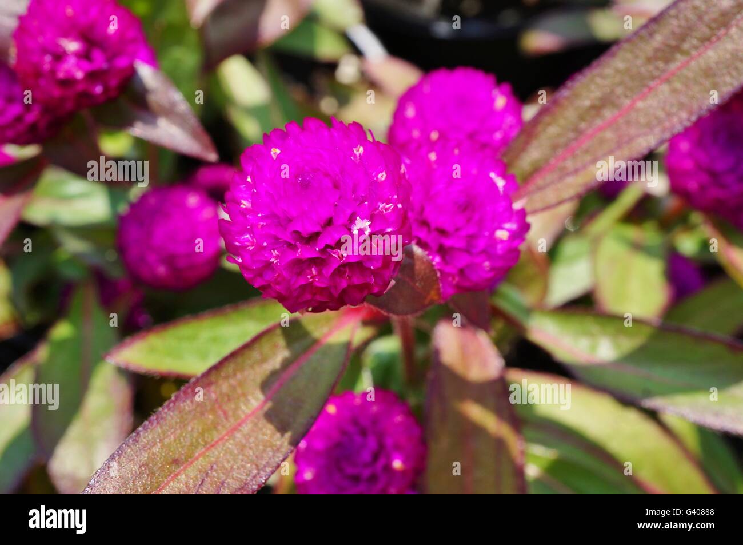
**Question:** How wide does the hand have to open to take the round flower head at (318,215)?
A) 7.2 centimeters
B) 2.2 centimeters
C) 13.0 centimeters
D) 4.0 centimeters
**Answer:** B

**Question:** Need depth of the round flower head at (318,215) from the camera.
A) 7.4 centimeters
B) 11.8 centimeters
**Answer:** B

